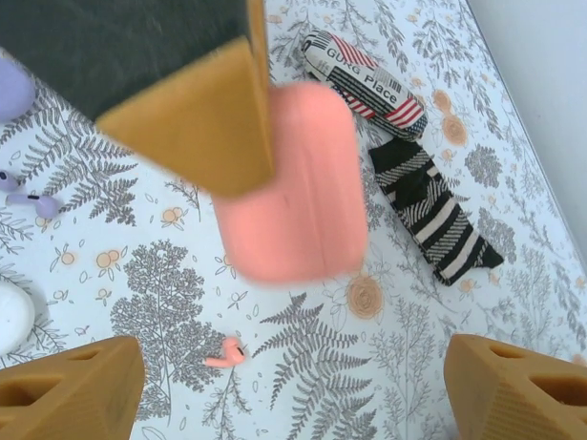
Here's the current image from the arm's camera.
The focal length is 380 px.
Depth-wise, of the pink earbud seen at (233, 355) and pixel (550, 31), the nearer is the pink earbud seen at (233, 355).
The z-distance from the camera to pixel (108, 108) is 7.3cm.
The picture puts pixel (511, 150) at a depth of 50.0cm.
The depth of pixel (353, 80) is 38.3cm.
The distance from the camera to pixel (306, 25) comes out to 42.2cm.
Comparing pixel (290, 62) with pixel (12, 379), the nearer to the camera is pixel (12, 379).
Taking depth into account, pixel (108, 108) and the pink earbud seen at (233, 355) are 25.2cm apart.
